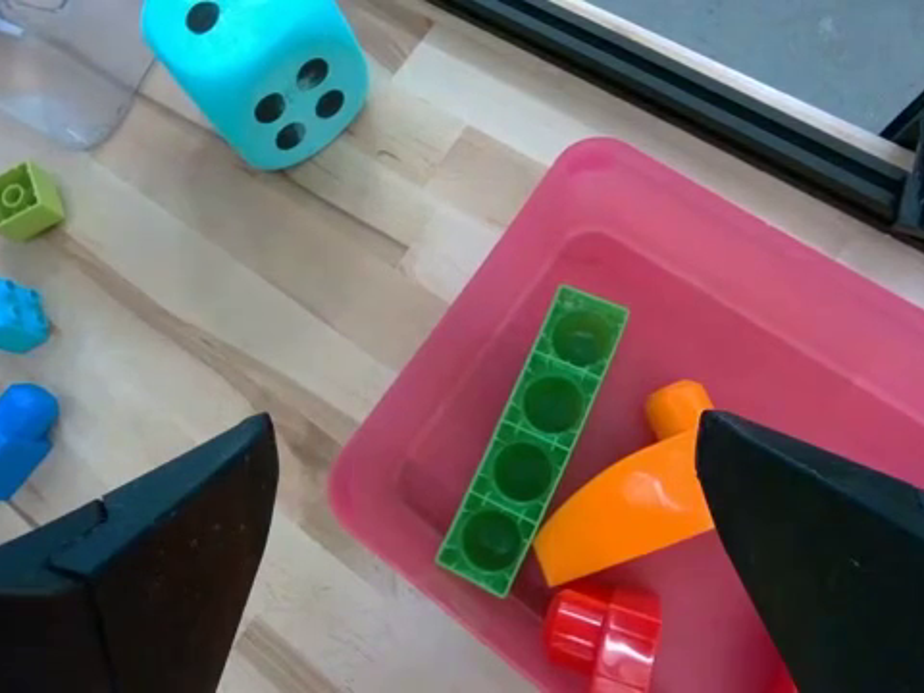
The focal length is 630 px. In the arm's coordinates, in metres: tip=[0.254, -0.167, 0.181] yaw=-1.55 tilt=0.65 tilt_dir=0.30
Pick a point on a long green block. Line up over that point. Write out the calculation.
Long green block: pixel (499, 516)
Spot straight below the gripper: (546, 484)
Offset right in the image ≈ -0.020 m
Offset up in the image ≈ -0.013 m
Image right, in the arm's axes = (cos(yaw), sin(yaw)) = (cos(-1.55), sin(-1.55)) = (0.021, -1.000)
Image up, in the arm's axes = (-sin(yaw), cos(yaw)) = (1.000, 0.021)
Move = offset right × image right + offset up × image up = -0.020 × (0.021, -1.000) + (-0.013) × (1.000, 0.021) = (-0.013, 0.020) m
New position = tip + move = (0.254, -0.167) + (-0.013, 0.020) = (0.241, -0.147) m
Distance to move = √((-0.013)² + 0.020²) = 0.024 m
Already lined up (within 0.02 m)? 0.024 ≥ 0.02, so no
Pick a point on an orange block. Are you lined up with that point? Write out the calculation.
Orange block: pixel (636, 511)
Spot straight below the gripper: (546, 484)
Offset right in the image ≈ 0.034 m
Offset up in the image ≈ -0.010 m
Image right, in the arm's axes = (cos(yaw), sin(yaw)) = (cos(-1.55), sin(-1.55)) = (0.021, -1.000)
Image up, in the arm's axes = (-sin(yaw), cos(yaw)) = (1.000, 0.021)
Move = offset right × image right + offset up × image up = 0.034 × (0.021, -1.000) + (-0.010) × (1.000, 0.021) = (-0.009, -0.034) m
New position = tip + move = (0.254, -0.167) + (-0.009, -0.034) = (0.245, -0.201) m
Distance to move = √((-0.009)² + (-0.034)²) = 0.035 m
Lined up (within 0.02 m)? 0.035 ≥ 0.02, so no
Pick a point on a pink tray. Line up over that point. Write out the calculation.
Pink tray: pixel (817, 355)
Spot straight below the gripper: (546, 484)
Offset right in the image ≈ 0.121 m
Offset up in the image ≈ 0.058 m
Image right, in the arm's axes = (cos(yaw), sin(yaw)) = (cos(-1.55), sin(-1.55)) = (0.021, -1.000)
Image up, in the arm's axes = (-sin(yaw), cos(yaw)) = (1.000, 0.021)
Move = offset right × image right + offset up × image up = 0.121 × (0.021, -1.000) + 0.058 × (1.000, 0.021) = (0.061, -0.120) m
New position = tip + move = (0.254, -0.167) + (0.061, -0.120) = (0.315, -0.287) m
Distance to move = √(0.061² + (-0.120)²) = 0.135 m
Already lined up (within 0.02 m)? 0.135 ≥ 0.02, so no
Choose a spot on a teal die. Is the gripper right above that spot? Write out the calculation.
Teal die: pixel (264, 58)
Spot straight below the gripper: (546, 484)
Offset right in the image ≈ -0.113 m
Offset up in the image ≈ 0.181 m
Image right, in the arm's axes = (cos(yaw), sin(yaw)) = (cos(-1.55), sin(-1.55)) = (0.021, -1.000)
Image up, in the arm's axes = (-sin(yaw), cos(yaw)) = (1.000, 0.021)
Move = offset right × image right + offset up × image up = -0.113 × (0.021, -1.000) + 0.181 × (1.000, 0.021) = (0.179, 0.117) m
New position = tip + move = (0.254, -0.167) + (0.179, 0.117) = (0.433, -0.050) m
Distance to move = √(0.179² + 0.117²) = 0.214 m
Lined up (within 0.02 m)? 0.214 ≥ 0.02, so no
